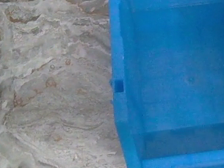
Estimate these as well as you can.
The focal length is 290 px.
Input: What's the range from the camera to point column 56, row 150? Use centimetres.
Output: 34.5cm
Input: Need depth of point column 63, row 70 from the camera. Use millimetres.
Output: 388mm
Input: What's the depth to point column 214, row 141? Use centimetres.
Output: 30.7cm
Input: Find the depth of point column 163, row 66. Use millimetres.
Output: 357mm
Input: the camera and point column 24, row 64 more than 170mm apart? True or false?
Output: true
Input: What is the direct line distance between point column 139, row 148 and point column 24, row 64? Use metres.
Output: 0.213m
